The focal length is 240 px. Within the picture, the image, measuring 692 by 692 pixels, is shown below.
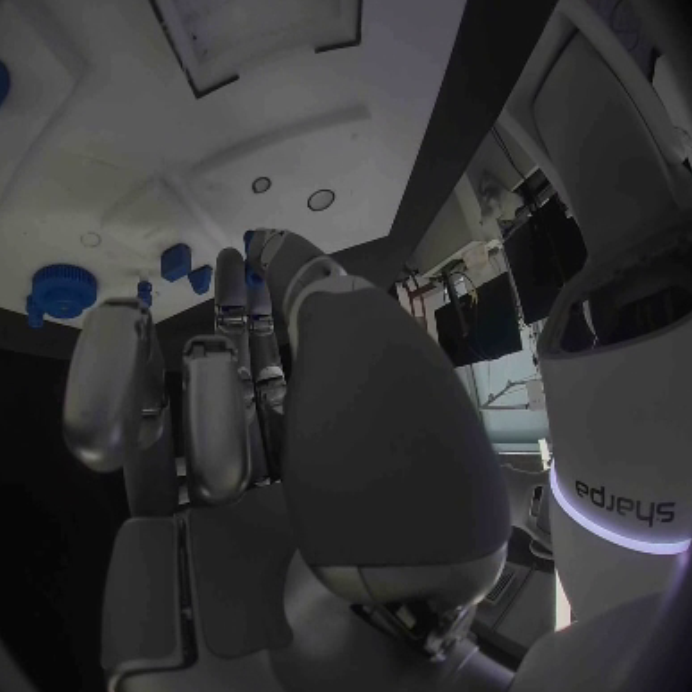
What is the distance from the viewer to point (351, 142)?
0.427 ft

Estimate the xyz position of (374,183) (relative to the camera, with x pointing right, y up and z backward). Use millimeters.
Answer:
(26, 107, -182)

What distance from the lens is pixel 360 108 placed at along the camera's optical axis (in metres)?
0.114

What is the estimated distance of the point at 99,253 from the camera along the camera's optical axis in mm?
109

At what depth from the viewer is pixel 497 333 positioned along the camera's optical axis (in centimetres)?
118.8

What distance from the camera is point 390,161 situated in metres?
0.165

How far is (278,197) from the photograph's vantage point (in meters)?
0.150

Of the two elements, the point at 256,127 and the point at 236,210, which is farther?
the point at 236,210

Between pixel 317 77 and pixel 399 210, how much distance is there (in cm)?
16.1

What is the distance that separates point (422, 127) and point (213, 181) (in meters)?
0.145

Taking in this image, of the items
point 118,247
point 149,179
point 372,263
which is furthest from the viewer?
point 372,263

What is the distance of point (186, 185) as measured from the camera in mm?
108

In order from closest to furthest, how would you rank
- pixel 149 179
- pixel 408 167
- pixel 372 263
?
1. pixel 149 179
2. pixel 408 167
3. pixel 372 263

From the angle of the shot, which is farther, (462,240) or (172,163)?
(462,240)

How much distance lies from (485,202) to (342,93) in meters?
1.080

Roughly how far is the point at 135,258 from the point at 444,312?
1554 mm

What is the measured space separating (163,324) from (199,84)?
28.3cm

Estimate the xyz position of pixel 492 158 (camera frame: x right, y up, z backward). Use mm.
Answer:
(614, 590, -773)

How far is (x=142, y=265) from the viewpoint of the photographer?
5.81 inches

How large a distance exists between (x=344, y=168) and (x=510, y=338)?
4.326 feet

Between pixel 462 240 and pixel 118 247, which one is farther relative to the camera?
pixel 462 240

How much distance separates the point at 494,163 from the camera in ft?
2.546

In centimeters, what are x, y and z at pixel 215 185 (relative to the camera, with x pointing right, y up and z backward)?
(-7.6, 7.8, -11.6)
